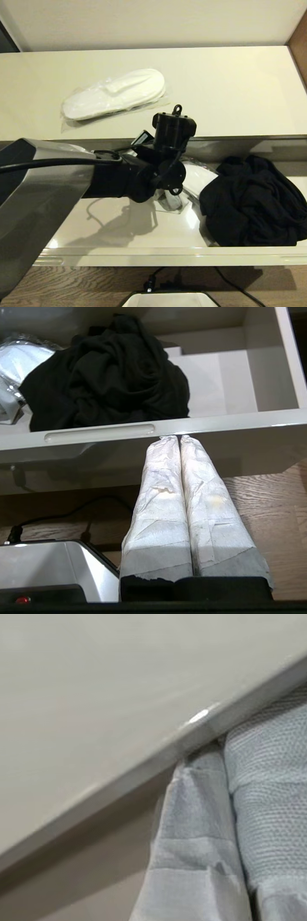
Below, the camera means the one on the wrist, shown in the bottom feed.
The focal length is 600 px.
**Question:** What's the z-distance of the surface at column 79, row 769 from the camera, in cm?
**Answer:** 18.9 centimeters

**Question:** What distance separates the surface at column 100, row 640 from the surface at column 118, row 655, in cm?
**Answer:** 0.8 centimeters

**Question:** Find the depth of the surface at column 121, row 749. Use cm.
**Answer:** 17.6 centimeters

**Question:** How far is it from the surface at column 77, row 638 over to the surface at column 65, row 718, in cm?
**Answer:** 2.5 centimeters

